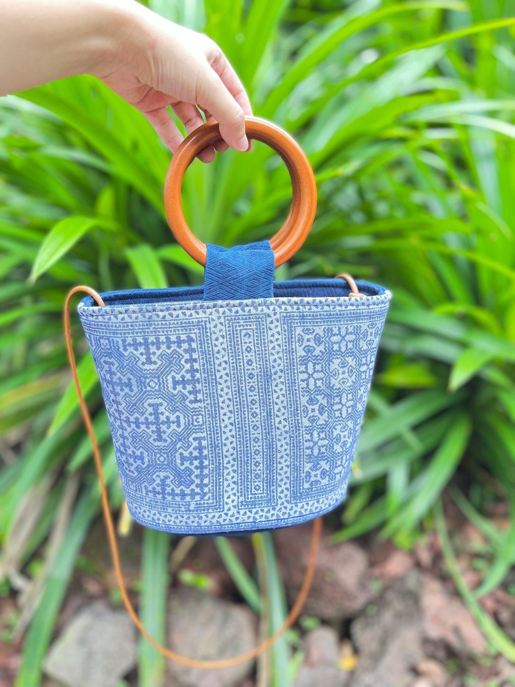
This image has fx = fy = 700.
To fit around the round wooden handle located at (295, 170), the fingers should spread eleven centimetres.
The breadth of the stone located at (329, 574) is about eighteen centimetres.
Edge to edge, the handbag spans twenty-two centimetres.
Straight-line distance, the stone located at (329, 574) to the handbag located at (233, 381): sixty-five centimetres.
